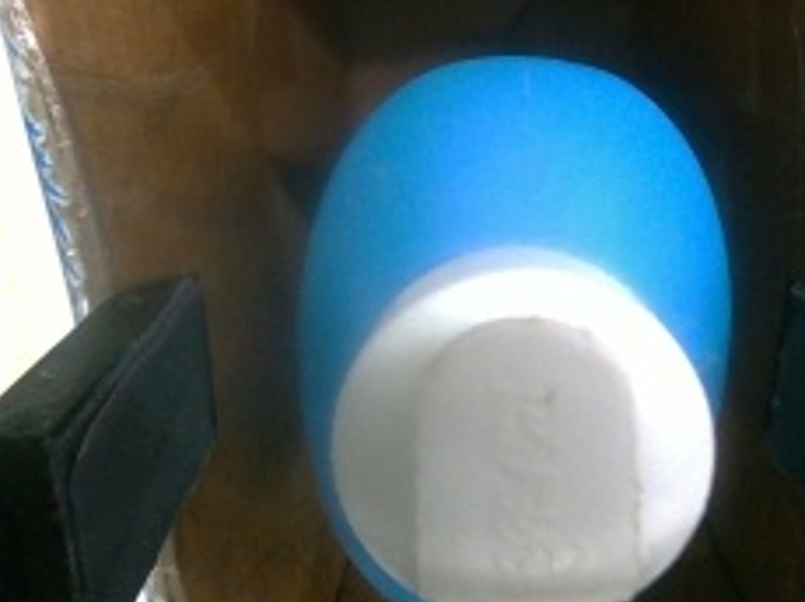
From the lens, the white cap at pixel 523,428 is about 5.7 cm away.
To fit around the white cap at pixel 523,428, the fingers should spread 3.0 cm.
